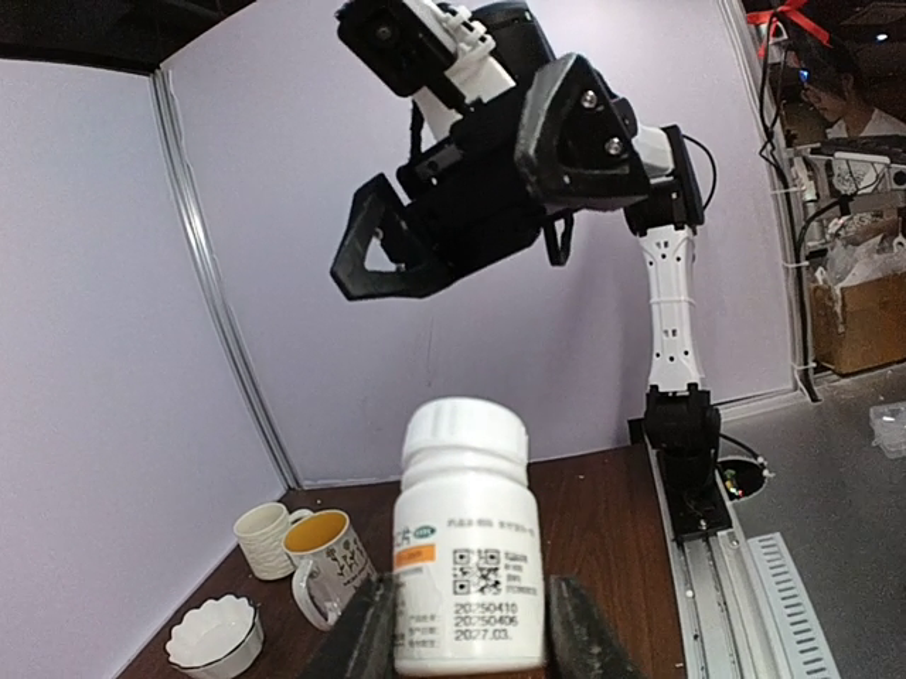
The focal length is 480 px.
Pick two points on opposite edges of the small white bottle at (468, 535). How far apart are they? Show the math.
Physical span: about 3.0 cm
Opposite edges: (393, 537), (538, 535)
Span in pixels = sqrt((538 - 393)^2 + (537 - 535)^2) = 145 px
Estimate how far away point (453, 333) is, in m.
0.795
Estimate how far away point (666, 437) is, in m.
0.502
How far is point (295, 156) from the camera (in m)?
0.766
